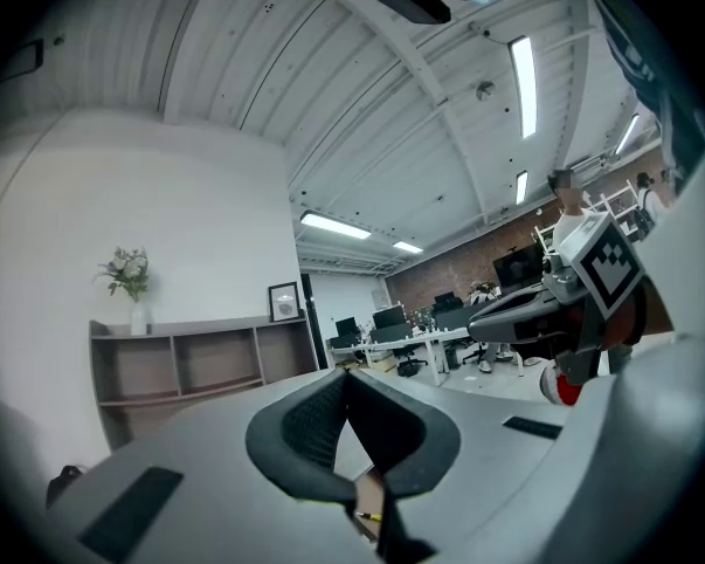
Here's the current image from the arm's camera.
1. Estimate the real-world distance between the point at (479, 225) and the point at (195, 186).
About 19.7 feet.
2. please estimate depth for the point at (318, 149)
About 5.6 feet.
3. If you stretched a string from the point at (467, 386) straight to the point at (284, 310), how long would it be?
About 9.5 feet.
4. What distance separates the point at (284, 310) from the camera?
About 3.1 feet.
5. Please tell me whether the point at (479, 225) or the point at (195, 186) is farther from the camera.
The point at (479, 225).
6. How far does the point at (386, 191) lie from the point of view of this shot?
About 8.8 feet.
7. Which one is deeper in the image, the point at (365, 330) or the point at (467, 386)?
The point at (365, 330).
